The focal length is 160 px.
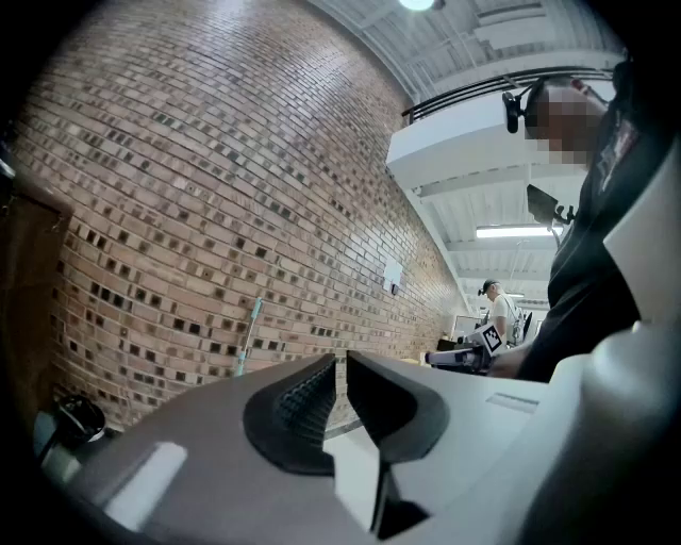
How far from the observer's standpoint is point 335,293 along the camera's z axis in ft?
3.33

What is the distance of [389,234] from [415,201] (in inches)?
33.04

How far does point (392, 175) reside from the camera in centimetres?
148.1

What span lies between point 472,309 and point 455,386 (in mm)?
5601

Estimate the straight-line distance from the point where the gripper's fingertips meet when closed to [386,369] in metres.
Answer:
0.04

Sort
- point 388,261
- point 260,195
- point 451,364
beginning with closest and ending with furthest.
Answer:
point 451,364
point 260,195
point 388,261

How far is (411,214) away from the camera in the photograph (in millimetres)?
1740

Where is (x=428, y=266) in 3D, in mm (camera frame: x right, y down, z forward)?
(1248, -72, 2099)

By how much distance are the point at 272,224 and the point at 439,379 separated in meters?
0.84

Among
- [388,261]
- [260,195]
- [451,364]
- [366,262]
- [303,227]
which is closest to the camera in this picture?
[451,364]

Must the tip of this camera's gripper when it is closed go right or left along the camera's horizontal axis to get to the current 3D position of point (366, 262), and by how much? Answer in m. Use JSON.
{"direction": "right", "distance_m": 0.196}

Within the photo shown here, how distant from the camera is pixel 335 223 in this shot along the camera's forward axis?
1008mm

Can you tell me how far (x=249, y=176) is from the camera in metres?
0.65

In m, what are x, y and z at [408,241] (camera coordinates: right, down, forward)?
(0.750, -0.337, 1.670)

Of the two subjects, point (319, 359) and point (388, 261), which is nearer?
point (319, 359)

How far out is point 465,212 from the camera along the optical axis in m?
2.04

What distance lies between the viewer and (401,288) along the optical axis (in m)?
1.59

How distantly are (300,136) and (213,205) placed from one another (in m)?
0.68

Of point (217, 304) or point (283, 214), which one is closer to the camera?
point (217, 304)

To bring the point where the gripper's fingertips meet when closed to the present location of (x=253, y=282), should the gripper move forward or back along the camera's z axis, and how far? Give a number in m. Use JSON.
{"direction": "forward", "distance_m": 0.585}

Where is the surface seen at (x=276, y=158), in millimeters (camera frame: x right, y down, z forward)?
(-345, -617, 729)

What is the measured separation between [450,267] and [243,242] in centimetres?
375.5

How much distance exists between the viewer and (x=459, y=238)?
2.70 m

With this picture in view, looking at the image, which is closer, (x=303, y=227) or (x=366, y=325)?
(x=303, y=227)

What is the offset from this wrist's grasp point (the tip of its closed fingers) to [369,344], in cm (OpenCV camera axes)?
(24.2, 55.6, 115.3)

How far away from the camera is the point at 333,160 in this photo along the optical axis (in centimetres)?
98.3

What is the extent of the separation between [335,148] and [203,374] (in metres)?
1.55
